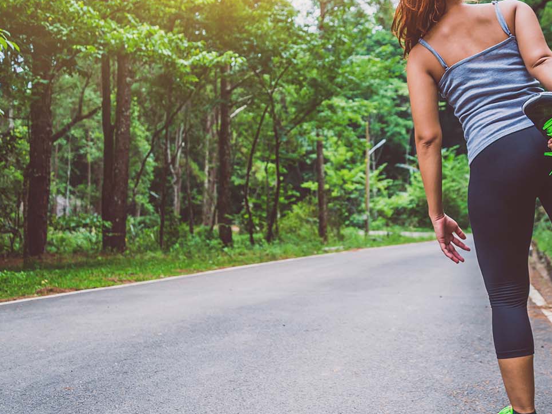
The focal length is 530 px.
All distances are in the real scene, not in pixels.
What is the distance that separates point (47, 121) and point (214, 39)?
17.3 feet

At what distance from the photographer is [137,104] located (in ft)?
80.4

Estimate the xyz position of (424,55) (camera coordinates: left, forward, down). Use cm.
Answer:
(-67, 233, -69)

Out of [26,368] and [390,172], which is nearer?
[26,368]

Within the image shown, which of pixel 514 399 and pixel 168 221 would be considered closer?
pixel 514 399

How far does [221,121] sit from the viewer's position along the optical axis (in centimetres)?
1589

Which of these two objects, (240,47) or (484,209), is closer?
(484,209)

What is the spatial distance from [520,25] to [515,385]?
154cm

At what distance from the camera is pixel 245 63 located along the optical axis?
49.3 feet

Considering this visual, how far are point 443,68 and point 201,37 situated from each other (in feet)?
45.3

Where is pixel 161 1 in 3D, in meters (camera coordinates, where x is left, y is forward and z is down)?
(2.41, 11.63, -4.39)

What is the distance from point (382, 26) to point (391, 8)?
925 mm

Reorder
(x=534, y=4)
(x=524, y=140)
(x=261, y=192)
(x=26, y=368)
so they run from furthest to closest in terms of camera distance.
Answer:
(x=261, y=192)
(x=534, y=4)
(x=26, y=368)
(x=524, y=140)

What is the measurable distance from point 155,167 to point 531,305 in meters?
35.8

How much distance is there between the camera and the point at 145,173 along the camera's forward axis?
32.8 meters

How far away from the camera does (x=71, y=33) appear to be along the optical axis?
32.9 ft

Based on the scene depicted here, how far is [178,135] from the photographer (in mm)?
26940

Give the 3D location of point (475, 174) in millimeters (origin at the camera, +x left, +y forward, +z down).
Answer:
(-858, 2197, -141)

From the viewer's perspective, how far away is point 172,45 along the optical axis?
34.6ft

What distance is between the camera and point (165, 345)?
14.0 feet

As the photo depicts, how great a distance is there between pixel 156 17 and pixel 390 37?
65.1ft

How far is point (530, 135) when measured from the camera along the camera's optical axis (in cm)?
204

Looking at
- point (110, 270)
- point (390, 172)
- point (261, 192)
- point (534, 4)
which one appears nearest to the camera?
point (110, 270)
